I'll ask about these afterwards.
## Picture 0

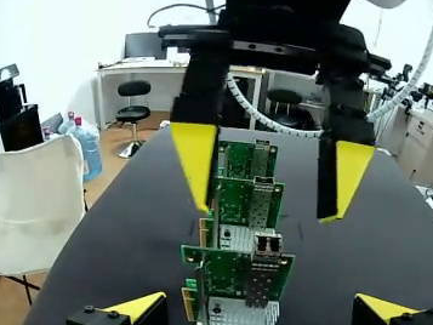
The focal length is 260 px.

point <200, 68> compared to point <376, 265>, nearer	point <200, 68>
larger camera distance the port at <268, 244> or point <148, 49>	point <148, 49>
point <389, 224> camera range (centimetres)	37.4
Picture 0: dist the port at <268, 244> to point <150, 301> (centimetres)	6.6
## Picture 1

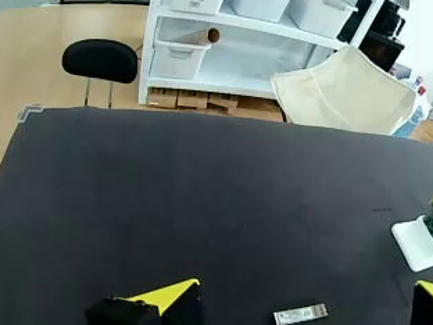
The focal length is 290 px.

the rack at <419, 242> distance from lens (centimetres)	33.9
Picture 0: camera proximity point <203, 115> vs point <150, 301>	point <150, 301>
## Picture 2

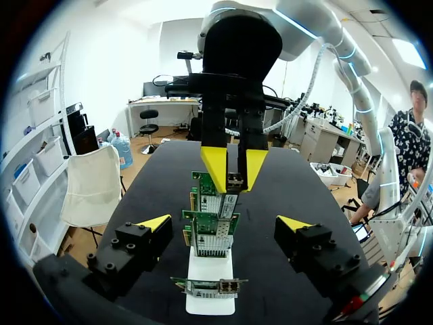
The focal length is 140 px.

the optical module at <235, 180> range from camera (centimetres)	12.6
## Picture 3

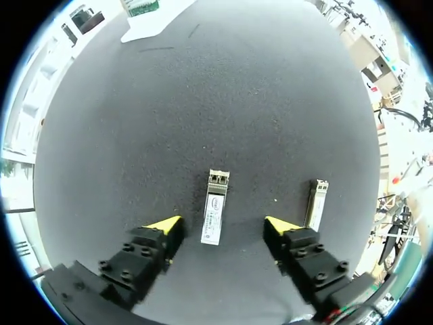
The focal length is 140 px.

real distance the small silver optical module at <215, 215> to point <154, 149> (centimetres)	7.1
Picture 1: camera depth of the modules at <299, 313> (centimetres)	25.4
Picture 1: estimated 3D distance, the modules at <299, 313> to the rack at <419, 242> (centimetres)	23.5
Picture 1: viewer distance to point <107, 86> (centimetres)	169.4
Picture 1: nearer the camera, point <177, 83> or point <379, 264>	point <379, 264>
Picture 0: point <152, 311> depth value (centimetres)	8.5
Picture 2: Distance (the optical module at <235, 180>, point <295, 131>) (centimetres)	251.9
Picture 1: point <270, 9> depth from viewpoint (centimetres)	131.0
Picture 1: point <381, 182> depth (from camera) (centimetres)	42.6
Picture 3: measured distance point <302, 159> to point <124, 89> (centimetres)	19.6
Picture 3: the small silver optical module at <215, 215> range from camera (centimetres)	9.7
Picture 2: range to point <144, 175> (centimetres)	41.5
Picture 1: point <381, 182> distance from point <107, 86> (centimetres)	167.0
